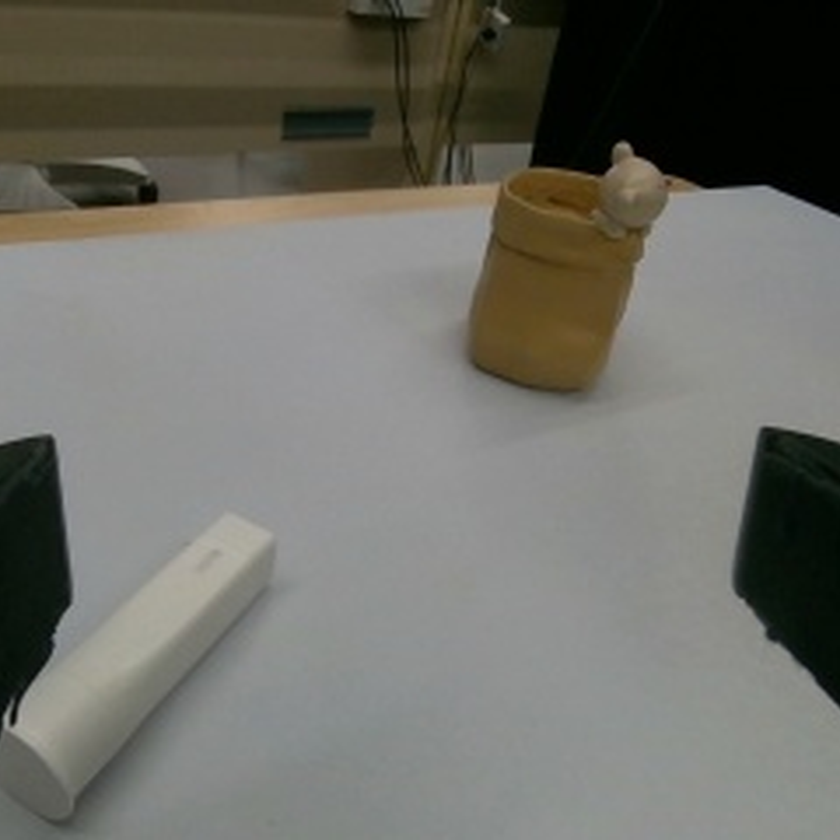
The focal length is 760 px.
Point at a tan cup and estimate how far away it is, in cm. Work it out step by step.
Location: (551, 295)
Edges: (485, 263), (625, 296)
Size in the image = sqrt((625 - 485)^2 + (296 - 263)^2) = 144 px
True size ≈ 6.0 cm
Distance = focal length * true size / size in the image = 760 * 6.0 / 144 = 31.7 cm
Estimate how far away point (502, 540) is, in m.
0.26
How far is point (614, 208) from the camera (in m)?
0.29
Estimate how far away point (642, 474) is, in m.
0.30
